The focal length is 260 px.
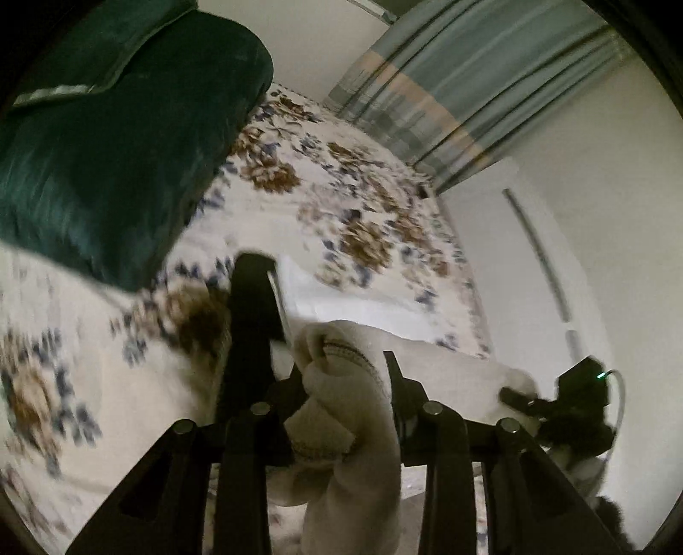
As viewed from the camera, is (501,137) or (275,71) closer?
(275,71)

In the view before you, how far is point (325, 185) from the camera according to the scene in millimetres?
693

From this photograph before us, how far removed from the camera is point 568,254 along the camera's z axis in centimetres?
76.8

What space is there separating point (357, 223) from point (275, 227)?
0.856 ft

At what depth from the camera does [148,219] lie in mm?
271

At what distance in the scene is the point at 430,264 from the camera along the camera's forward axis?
0.863m

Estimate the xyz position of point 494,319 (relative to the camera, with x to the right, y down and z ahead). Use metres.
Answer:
(0.618, 0.135, 0.957)

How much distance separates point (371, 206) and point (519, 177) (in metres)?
0.865

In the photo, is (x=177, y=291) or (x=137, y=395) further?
(x=177, y=291)

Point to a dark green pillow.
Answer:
(115, 150)

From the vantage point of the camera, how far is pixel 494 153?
114.3 centimetres

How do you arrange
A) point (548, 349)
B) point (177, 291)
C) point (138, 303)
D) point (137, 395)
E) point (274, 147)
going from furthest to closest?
point (548, 349) > point (274, 147) > point (177, 291) > point (138, 303) > point (137, 395)

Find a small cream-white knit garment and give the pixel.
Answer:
(342, 384)

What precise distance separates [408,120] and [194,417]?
1393 millimetres

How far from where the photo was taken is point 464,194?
1243mm

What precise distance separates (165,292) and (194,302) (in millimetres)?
51

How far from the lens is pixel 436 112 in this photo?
1.026 metres

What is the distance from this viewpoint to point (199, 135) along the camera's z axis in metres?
0.347

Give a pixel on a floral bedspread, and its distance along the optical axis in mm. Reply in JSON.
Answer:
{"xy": [342, 192], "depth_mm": 729}

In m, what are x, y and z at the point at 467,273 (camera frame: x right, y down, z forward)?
(0.539, -0.059, 1.062)
